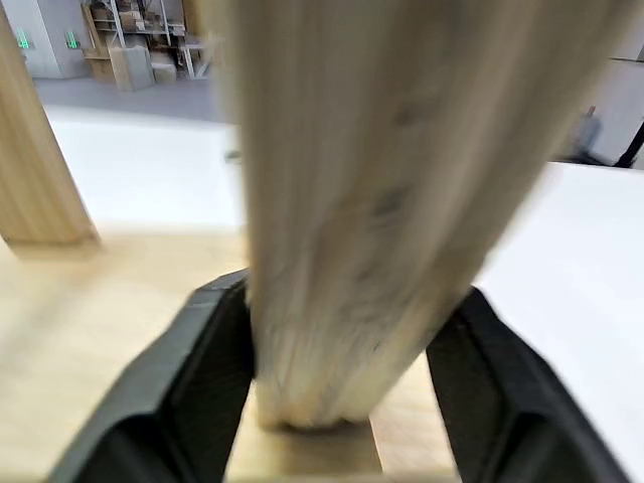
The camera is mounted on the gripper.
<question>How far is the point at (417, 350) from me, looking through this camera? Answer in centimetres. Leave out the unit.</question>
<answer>7</answer>
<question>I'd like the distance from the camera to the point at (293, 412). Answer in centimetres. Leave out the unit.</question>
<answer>10</answer>
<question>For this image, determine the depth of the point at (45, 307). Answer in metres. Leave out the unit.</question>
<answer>0.15</answer>
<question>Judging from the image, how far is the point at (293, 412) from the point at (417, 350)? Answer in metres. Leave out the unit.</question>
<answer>0.05</answer>
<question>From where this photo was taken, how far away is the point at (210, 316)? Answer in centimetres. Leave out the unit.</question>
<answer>6</answer>
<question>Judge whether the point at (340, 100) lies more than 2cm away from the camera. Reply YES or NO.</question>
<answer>YES</answer>
